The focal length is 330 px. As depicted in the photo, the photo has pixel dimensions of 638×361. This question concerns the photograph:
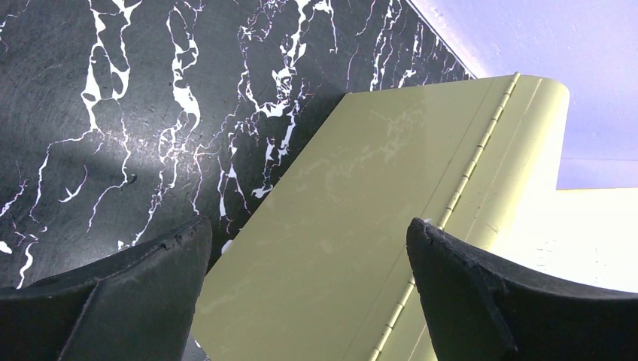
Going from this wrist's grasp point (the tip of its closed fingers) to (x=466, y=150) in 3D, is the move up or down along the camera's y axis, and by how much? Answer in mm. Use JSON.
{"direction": "up", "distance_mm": 39}

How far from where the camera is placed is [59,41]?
7.85 inches

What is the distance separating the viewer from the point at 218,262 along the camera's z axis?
0.932 feet

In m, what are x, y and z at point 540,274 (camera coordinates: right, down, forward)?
(0.060, 0.024, 0.084)

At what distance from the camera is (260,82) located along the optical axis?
292 mm

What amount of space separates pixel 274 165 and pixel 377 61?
0.618 feet

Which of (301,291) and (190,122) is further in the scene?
(190,122)

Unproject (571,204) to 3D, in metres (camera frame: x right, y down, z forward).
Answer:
(0.511, 0.042, 0.635)

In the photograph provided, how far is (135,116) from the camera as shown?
0.231m

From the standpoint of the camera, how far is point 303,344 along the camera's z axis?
0.604 feet

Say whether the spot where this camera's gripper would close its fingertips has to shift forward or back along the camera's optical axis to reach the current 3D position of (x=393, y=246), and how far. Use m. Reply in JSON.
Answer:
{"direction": "forward", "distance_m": 0.044}

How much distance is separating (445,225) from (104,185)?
8.86 inches

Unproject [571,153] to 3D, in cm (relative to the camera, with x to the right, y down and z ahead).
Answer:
(66.6, -7.7, 82.7)

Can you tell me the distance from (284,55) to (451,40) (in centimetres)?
30.6

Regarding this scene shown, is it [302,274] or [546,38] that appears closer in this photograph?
[302,274]

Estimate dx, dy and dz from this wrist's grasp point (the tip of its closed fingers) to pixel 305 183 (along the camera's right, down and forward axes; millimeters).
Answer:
(-4, -18, 142)

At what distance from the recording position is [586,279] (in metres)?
0.657

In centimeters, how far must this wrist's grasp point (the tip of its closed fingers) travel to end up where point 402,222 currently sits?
7.8

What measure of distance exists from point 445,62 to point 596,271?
0.544 metres

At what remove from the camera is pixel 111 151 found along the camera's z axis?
8.83 inches

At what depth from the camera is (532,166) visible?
0.194 metres

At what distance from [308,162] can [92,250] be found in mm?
186

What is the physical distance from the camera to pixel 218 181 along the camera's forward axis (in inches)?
10.95

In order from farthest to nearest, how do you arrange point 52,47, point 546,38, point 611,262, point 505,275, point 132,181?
1. point 611,262
2. point 546,38
3. point 132,181
4. point 52,47
5. point 505,275

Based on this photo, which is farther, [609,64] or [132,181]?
[609,64]

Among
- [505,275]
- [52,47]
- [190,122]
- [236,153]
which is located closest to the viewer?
[505,275]

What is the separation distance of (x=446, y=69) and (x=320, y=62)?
25.6 centimetres
